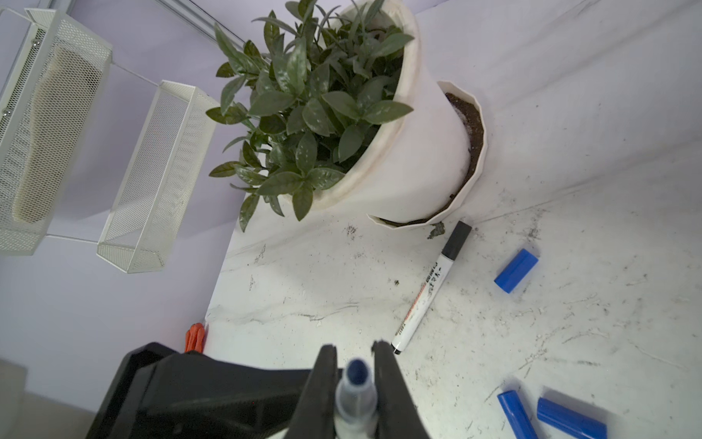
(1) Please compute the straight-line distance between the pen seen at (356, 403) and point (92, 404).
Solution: 32.5 inches or so.
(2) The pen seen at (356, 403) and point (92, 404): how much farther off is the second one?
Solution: 20.2 inches more distance.
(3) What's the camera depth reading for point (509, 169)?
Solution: It's roughly 9.2 inches from the lens.
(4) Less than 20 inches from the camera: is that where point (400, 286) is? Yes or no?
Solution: yes
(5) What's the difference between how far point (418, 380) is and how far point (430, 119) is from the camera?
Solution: Point (418, 380) is 2.4 inches farther back.
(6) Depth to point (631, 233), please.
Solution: Approximately 6.8 inches.
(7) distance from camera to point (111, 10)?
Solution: Somewhere near 18.7 inches.
